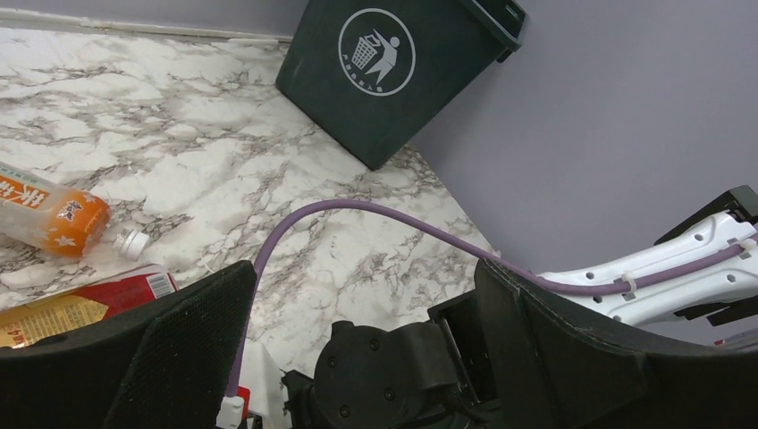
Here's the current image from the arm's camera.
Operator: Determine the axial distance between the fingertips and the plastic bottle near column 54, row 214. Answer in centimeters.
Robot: Approx. 14.5 centimeters.
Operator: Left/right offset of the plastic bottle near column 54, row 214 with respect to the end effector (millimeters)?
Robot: 287 millimeters to the left.
